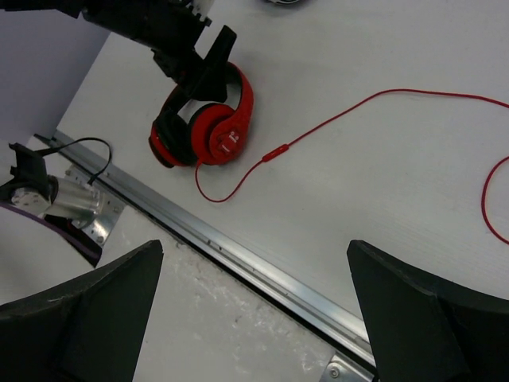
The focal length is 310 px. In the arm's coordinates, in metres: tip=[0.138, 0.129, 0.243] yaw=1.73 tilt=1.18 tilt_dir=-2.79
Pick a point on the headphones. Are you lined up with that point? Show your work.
Headphones: at (212, 138)
Going straight down, the gripper lands at: (347, 269)
Offset right in the image ≈ -0.148 m
Offset up in the image ≈ 0.170 m
Image right, in the arm's axes = (cos(yaw), sin(yaw)) = (cos(1.73), sin(1.73)) = (-0.159, 0.987)
Image up, in the arm's axes = (-sin(yaw), cos(yaw)) = (-0.987, -0.159)
Move = offset right * image right + offset up * image up = -0.148 * (-0.159, 0.987) + 0.170 * (-0.987, -0.159) = (-0.144, -0.173) m
New position = tip + move = (0.138, 0.129) + (-0.144, -0.173) = (-0.006, -0.044) m
Distance to move = sqrt((-0.144)^2 + (-0.173)^2) = 0.225 m
Lined up (within 0.02 m)? 0.225 >= 0.02, so no
